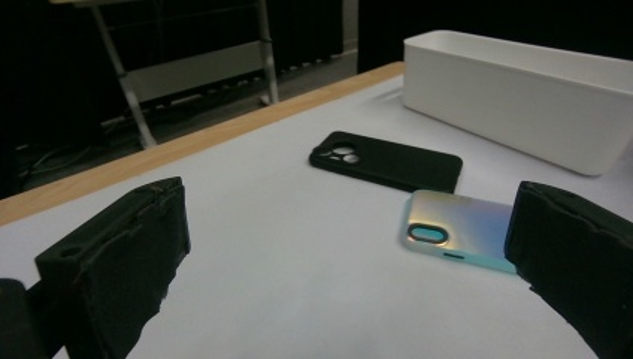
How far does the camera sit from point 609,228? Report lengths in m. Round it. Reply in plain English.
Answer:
Seen from the camera, point 609,228 lies at a depth of 0.06 metres.
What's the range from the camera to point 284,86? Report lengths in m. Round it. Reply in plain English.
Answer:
Point 284,86 is at a depth of 2.30 metres.
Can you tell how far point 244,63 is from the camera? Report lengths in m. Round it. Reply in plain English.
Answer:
The camera sees point 244,63 at a depth of 1.83 metres.
